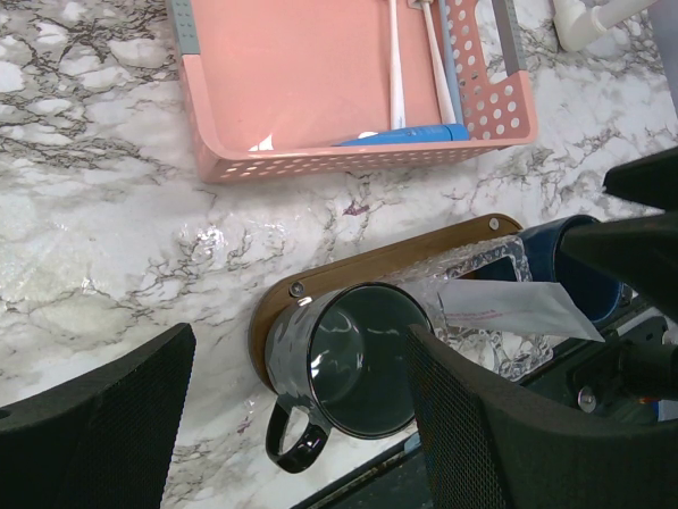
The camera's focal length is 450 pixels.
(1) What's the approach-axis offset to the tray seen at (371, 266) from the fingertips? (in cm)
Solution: 16.2 centimeters along the approach axis.
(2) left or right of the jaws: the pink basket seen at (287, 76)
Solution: left
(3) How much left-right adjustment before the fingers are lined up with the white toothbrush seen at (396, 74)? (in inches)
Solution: Probably 3.1 inches to the right.
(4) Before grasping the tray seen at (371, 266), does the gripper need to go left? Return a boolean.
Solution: false
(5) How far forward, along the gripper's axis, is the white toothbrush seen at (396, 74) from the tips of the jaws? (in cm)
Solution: Approx. 32.8 centimeters.
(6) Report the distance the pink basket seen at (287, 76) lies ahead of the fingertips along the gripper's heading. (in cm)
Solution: Around 29.1 centimeters to go.
